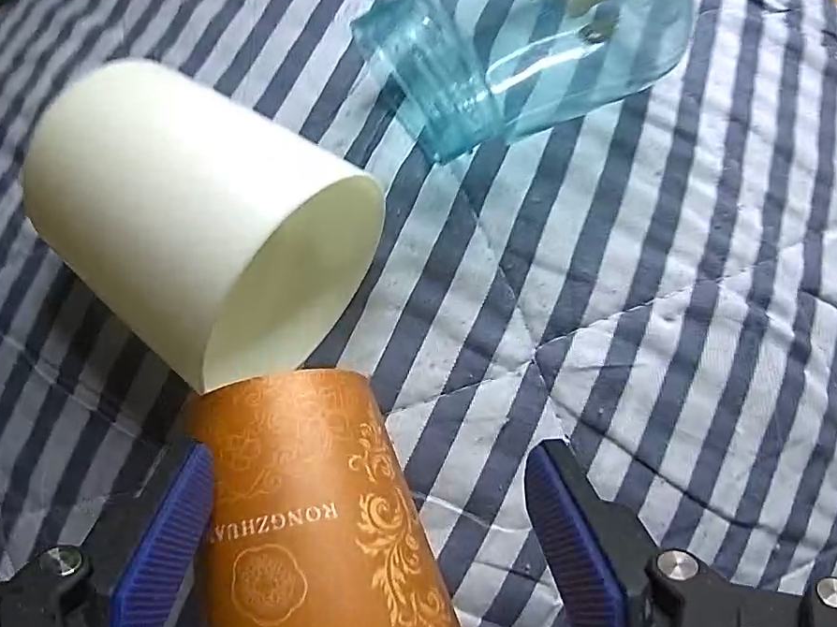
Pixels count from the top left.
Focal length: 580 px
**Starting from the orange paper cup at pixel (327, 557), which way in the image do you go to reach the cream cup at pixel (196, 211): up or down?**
up

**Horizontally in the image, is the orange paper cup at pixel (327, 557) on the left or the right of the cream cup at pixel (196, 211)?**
right

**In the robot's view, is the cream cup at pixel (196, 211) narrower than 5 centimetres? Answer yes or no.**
no

